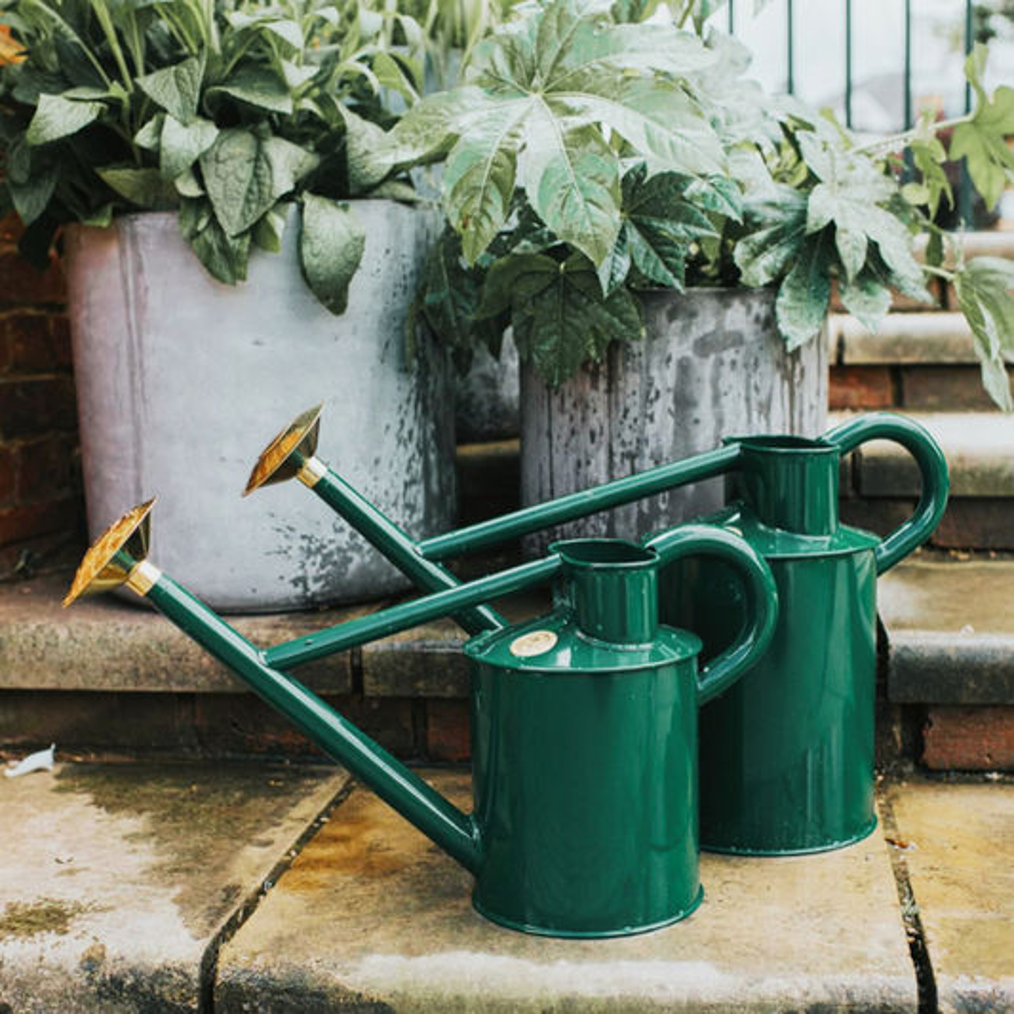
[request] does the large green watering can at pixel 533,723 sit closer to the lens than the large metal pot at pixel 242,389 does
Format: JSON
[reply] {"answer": true}
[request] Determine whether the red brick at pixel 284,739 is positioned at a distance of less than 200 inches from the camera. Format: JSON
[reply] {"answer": true}
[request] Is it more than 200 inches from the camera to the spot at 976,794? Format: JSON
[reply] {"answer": false}
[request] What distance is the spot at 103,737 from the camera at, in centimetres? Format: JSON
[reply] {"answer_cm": 179.0}
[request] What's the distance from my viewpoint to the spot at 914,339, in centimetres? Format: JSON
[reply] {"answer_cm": 228.7}
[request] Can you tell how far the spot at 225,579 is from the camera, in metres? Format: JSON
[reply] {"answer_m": 1.778}
